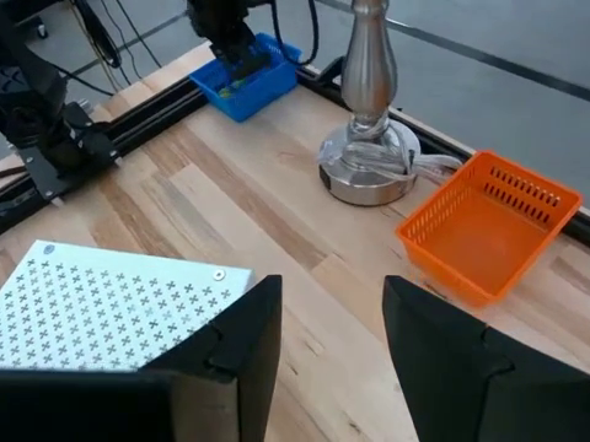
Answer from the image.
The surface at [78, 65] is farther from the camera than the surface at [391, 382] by 229 centimeters.
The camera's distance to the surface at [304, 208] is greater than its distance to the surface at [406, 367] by 42 centimeters.
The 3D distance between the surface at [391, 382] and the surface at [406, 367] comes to 31 centimeters.
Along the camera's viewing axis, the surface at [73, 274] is 34 centimeters out.
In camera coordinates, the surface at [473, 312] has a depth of 39 centimeters.
